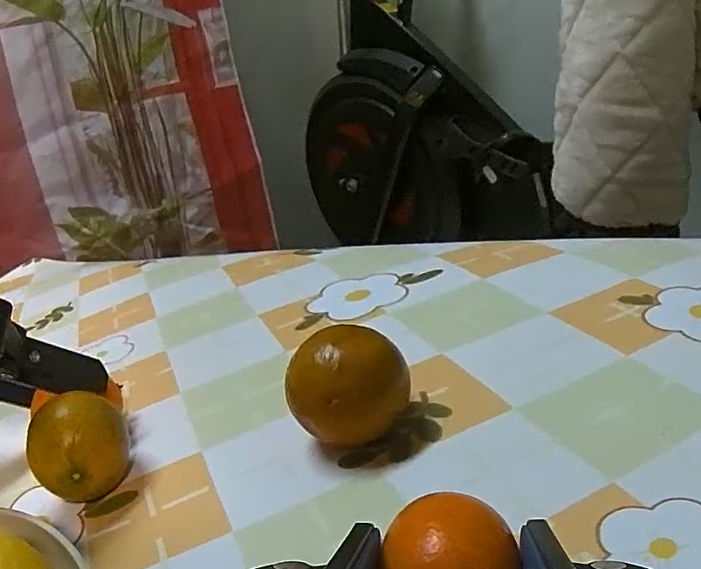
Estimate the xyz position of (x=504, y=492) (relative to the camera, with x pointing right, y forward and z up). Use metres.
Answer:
(0.048, 0.194, -0.065)

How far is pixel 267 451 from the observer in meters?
0.246

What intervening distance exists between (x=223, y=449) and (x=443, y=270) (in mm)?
169

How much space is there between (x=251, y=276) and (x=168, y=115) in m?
0.739

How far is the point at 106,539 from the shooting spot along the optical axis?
0.719 ft

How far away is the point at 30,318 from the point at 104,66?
25.69 inches

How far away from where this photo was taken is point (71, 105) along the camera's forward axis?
0.962m

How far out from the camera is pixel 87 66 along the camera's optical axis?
96.4 centimetres

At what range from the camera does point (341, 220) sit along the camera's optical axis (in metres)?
1.483

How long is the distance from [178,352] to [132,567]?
0.525 ft

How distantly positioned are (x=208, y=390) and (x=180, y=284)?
0.167 meters

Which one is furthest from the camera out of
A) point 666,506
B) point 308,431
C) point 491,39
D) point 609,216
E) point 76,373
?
point 491,39

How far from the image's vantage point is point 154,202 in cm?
108.4

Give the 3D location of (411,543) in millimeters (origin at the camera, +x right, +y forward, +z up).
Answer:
(12, 125, -52)

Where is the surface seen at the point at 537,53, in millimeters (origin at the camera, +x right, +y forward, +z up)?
(365, 1254, 488)

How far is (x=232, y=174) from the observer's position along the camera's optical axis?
1159mm

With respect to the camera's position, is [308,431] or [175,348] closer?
[308,431]

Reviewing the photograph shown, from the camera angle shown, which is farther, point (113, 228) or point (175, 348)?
point (113, 228)

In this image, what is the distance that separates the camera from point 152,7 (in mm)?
1001

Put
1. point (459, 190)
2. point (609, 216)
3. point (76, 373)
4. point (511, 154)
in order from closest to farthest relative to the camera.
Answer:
point (76, 373)
point (609, 216)
point (511, 154)
point (459, 190)

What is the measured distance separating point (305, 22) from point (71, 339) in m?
1.307

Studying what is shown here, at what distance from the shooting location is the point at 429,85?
1.116 meters

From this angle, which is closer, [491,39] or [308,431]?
[308,431]
